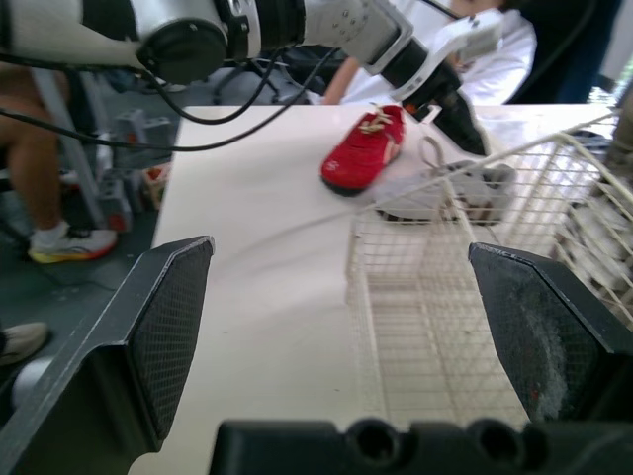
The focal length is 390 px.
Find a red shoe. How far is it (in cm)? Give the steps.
Location: (370, 147)
Edge pixels: (349, 133), (385, 166)
Apparent size = √((385 - 349)² + (166 - 133)²) = 49 px
Actual size ≈ 6.6 cm
Distance from the camera = focal length · actual size / apparent size = 390 · 6.6 / 49 = 52.5 cm
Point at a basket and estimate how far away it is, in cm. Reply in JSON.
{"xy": [429, 363], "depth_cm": 31.2}
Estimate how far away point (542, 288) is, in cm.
7.1
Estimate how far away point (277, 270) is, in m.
0.383
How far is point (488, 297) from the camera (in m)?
0.092
